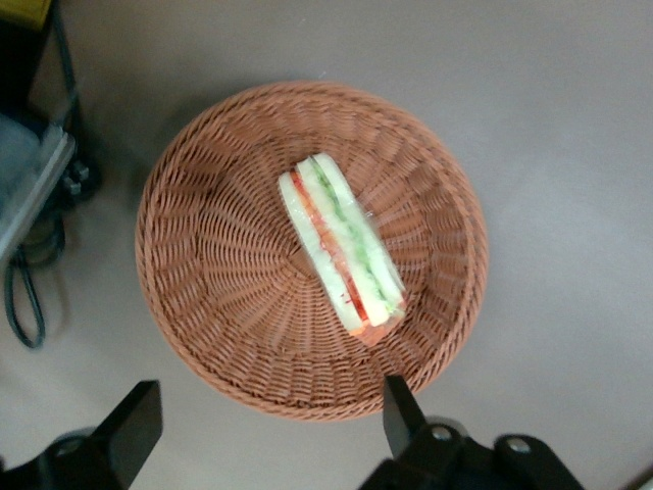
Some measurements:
Input: Can you measure the sandwich at (341, 246) to the basket at (203, 254)?
Output: Roughly 6.4 inches
Input: the sandwich at (341, 246), width
Output: Roughly 1.9 inches
Input: What is the length of the sandwich at (341, 246) at its widest or tallest, whichever is longer?
Output: Roughly 5.8 inches
Input: What's the distance from my viewpoint to the basket at (203, 254)?
Output: Roughly 14.8 inches
